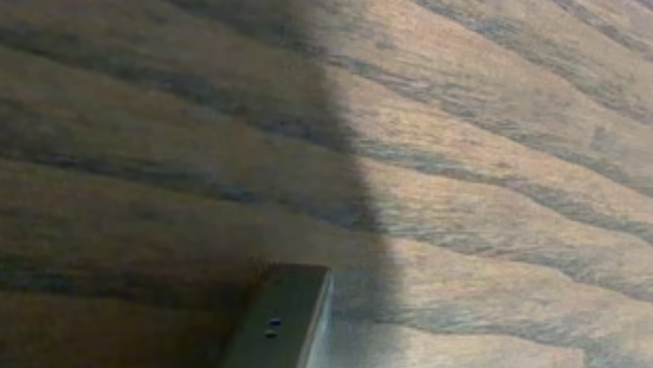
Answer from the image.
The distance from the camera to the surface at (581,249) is 14.4 cm.
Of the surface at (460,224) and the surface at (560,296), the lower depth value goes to the surface at (460,224).
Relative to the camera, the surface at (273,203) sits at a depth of 9.1 cm.
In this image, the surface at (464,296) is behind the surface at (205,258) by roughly 3.5 cm.
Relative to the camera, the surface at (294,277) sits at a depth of 9.3 cm.
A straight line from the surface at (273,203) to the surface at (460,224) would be 3.9 cm long.
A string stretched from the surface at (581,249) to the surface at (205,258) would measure 9.0 cm.
